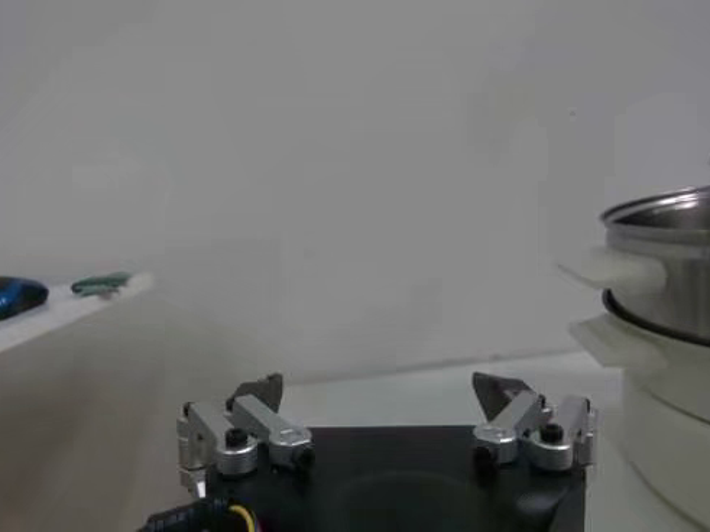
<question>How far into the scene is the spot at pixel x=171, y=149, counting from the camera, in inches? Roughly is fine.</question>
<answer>~26 inches</answer>
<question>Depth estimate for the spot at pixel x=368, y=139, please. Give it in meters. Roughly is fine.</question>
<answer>~0.64 meters</answer>
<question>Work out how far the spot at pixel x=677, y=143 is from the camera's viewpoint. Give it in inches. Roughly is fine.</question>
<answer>~24 inches</answer>
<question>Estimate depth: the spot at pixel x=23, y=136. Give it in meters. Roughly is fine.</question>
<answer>~0.66 meters</answer>
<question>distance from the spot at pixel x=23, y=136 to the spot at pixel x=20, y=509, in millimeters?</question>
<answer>~652 millimeters</answer>
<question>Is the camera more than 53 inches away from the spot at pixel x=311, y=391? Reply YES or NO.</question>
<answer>NO</answer>
